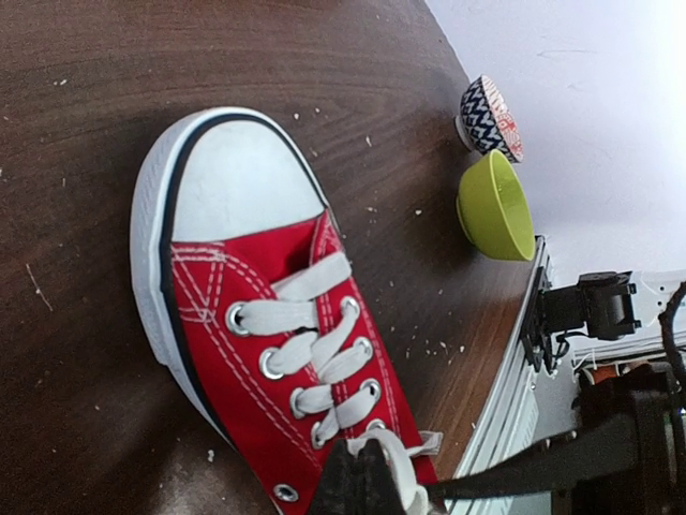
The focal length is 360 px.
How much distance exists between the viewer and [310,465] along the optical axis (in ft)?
0.337

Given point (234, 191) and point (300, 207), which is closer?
point (234, 191)

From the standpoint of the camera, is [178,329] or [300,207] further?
[300,207]

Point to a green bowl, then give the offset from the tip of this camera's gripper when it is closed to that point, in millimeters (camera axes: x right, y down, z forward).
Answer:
(495,205), offset (119, -106, 190)

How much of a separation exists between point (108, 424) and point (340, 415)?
8.2cm

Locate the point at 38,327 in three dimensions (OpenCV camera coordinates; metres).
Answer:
(-0.102, 0.019, 0.086)

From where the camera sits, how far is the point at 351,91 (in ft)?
0.815

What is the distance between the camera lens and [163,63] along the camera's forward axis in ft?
0.451

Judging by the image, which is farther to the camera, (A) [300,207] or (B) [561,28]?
(B) [561,28]

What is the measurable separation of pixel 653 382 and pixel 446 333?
0.173 metres

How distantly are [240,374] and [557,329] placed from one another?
47.7 centimetres

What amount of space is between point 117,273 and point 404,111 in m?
0.276

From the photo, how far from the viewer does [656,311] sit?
1.072ft

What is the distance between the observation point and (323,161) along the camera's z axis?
207 mm

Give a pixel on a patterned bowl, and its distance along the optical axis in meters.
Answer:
(488,116), 0.342 meters

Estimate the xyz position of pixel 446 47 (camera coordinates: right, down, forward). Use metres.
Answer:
(0.150, -0.351, 0.488)

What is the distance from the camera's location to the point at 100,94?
0.371 feet

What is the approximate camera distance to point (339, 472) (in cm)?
7.4

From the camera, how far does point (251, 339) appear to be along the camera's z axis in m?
0.100
